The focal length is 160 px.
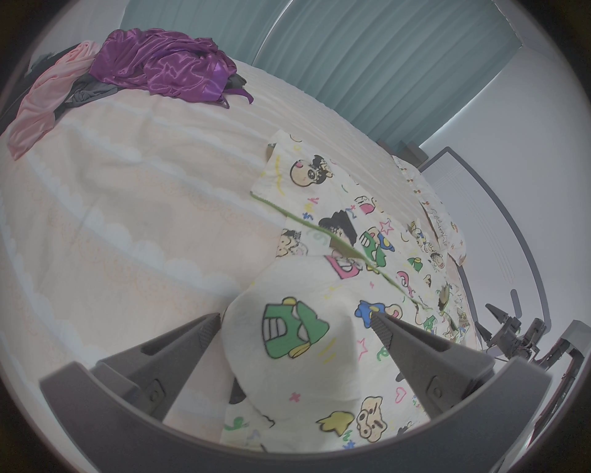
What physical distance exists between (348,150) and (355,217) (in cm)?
33.3

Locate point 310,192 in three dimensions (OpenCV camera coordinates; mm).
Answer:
(21, -56, 197)

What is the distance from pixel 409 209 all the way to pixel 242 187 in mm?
587

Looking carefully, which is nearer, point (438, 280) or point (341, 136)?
point (438, 280)

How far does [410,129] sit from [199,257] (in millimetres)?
1918

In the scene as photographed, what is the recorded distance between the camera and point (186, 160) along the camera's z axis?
0.134m

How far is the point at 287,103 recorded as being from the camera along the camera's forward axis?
0.427m

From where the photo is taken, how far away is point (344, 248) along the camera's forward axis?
0.570 ft

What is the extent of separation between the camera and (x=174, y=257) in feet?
0.301

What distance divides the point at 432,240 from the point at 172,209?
728 millimetres

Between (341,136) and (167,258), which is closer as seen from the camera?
(167,258)

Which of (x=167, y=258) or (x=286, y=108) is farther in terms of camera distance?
(x=286, y=108)

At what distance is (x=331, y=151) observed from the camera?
0.348 m

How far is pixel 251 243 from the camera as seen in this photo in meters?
0.126

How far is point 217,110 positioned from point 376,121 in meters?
1.512

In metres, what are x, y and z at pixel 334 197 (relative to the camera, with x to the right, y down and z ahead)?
(0.056, -0.054, 0.218)

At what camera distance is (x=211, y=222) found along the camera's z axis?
119 mm

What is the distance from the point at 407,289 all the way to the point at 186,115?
1.400 feet

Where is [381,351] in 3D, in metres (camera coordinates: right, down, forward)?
(0.088, 0.117, 0.127)

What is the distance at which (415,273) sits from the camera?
0.252 m

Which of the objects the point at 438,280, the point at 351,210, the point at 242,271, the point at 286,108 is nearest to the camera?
the point at 242,271

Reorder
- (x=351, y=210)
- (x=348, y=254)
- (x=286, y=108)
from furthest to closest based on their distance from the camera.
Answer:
(x=286, y=108) → (x=351, y=210) → (x=348, y=254)

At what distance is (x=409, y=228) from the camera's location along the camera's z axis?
0.378 metres
